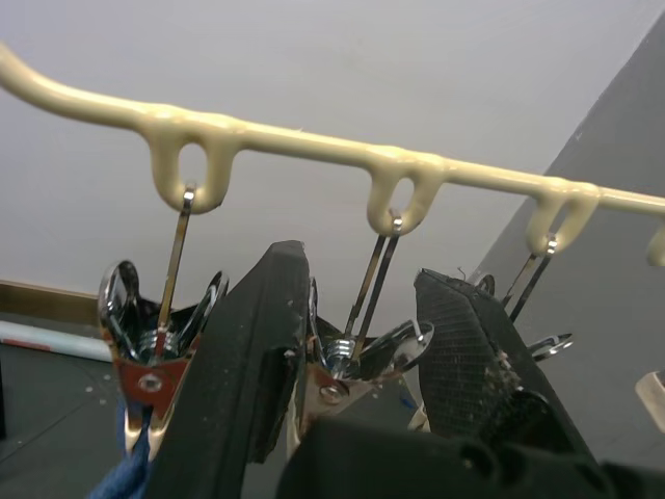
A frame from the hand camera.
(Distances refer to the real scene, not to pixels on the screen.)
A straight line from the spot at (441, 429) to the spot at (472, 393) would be 0.4 inches long.
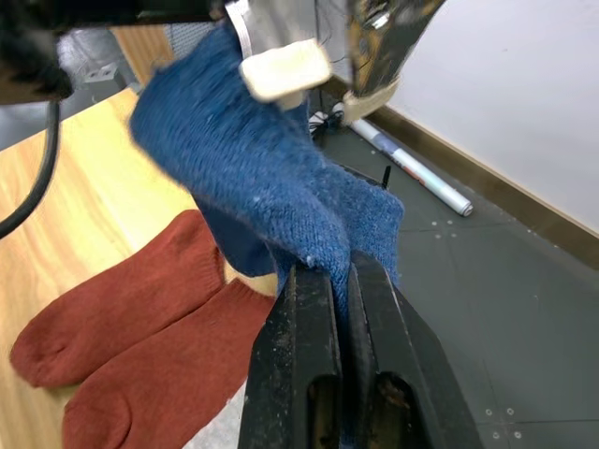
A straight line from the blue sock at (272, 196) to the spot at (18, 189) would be 16.8 inches long.
